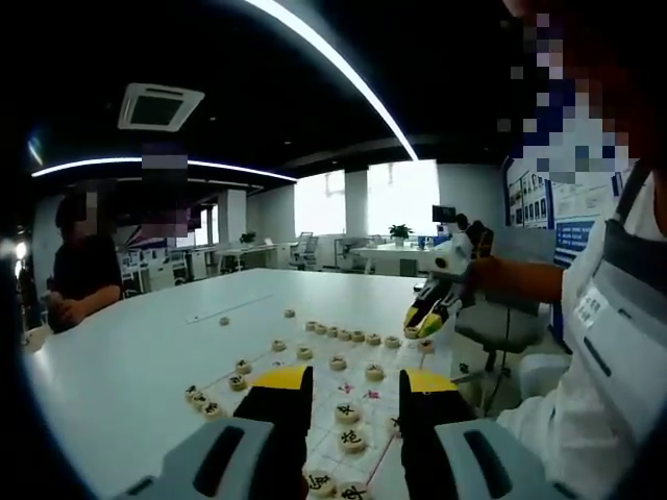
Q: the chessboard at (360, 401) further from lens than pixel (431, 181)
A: no
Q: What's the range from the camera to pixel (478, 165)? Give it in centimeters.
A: Pixel (478, 165) sits about 364.0 centimeters away.
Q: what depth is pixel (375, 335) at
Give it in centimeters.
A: 39.0 centimeters from the camera.
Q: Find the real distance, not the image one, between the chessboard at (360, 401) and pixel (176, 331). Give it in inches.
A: 17.7 inches
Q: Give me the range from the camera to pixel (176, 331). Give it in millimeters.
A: About 386 millimeters from the camera.
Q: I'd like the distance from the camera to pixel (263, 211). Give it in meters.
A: Roughly 6.327 meters from the viewpoint.
